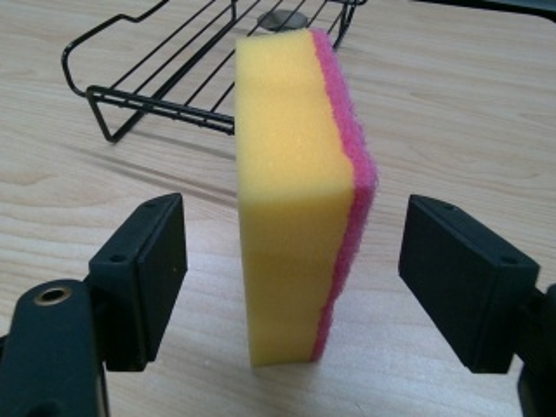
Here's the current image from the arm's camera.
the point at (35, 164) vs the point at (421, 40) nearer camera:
The point at (35, 164).
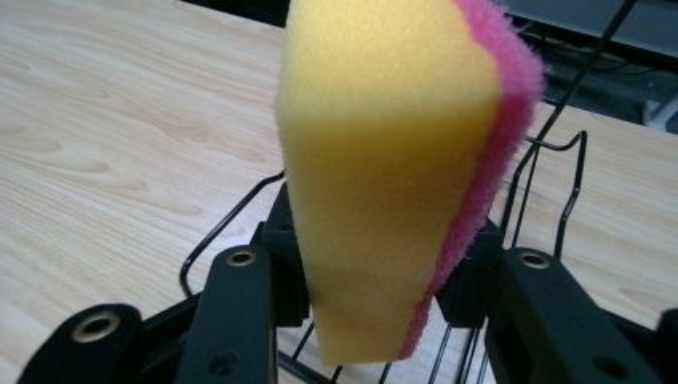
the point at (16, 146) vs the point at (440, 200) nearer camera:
The point at (440, 200).
